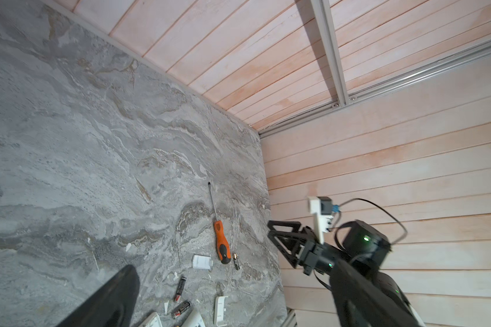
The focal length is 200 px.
the battery at (186, 304) lateral side relative to the gripper = left
fingertips to the battery at (186, 304) along approach axis = 172 mm
forward gap from the fingertips along the approach axis to the screwdriver at (223, 247) = 301 mm
Cam view up-or-down from the tool axis for the battery at (186, 304) = down
lateral move to align with the screwdriver at (223, 247) = left 22 mm
